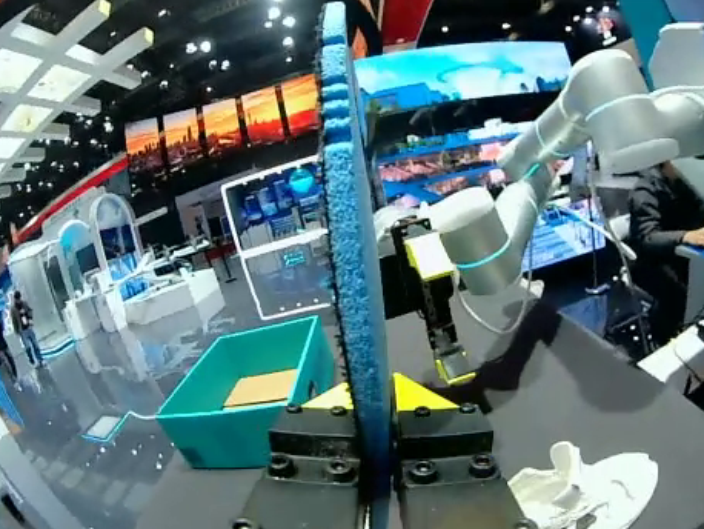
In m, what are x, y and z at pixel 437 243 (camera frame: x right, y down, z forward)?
(0.060, -0.015, 0.223)

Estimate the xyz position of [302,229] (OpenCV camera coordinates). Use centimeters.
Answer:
(-90.1, -61.2, 577.4)

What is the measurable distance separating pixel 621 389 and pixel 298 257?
535.9cm

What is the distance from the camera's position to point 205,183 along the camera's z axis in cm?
580.6

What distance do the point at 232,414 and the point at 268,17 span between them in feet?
17.427

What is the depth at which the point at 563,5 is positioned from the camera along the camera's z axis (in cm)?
325.9

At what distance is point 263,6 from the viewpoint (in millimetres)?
3523

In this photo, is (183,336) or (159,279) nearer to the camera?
(183,336)

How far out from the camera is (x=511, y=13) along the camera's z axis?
3.828 metres

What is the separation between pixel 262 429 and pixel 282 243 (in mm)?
5286

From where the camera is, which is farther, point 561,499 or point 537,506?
point 537,506

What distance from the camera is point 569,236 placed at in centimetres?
237.5

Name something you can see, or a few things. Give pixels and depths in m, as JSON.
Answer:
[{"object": "insole", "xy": [345, 228], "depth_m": 0.063}]

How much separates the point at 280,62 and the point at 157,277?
14.753 feet

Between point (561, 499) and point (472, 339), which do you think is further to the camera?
point (472, 339)

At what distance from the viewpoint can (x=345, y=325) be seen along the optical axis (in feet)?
0.215

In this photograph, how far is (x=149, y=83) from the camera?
4427 millimetres

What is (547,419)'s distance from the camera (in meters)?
0.414
